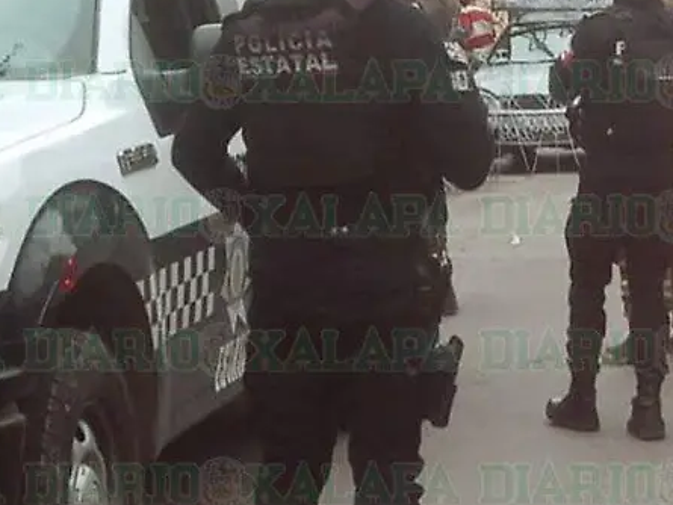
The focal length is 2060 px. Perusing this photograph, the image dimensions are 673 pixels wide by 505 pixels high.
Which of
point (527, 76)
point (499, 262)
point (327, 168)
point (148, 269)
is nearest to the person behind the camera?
point (327, 168)

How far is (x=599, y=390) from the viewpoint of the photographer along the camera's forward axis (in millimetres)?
8825

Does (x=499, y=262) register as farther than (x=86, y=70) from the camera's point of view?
Yes

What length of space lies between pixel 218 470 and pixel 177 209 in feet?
5.83

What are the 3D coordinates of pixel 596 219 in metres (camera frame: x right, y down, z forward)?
(0.98, -0.12, 7.73)

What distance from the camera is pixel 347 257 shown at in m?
4.68

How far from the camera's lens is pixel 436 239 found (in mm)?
5799

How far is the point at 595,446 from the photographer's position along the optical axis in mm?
7749

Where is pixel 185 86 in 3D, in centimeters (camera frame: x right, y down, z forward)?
(-43, -47, 589)

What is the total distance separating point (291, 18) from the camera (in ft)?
15.4

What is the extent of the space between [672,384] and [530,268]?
3.98 m

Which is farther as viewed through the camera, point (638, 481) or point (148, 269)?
point (638, 481)

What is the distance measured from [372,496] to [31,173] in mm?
1086

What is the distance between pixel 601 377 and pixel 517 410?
0.79 meters

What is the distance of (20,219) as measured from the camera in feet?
15.4

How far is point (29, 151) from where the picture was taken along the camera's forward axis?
487 centimetres

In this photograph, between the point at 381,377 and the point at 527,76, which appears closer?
the point at 381,377

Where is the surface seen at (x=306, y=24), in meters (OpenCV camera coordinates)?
(-0.07, -0.51, 4.67)

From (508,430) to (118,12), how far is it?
2981mm

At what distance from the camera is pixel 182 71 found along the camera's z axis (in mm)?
6009

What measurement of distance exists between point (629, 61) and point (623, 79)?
0.24 ft

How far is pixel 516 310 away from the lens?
11.1m

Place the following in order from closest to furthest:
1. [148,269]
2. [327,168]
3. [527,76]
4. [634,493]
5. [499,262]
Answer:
[327,168] → [148,269] → [634,493] → [499,262] → [527,76]
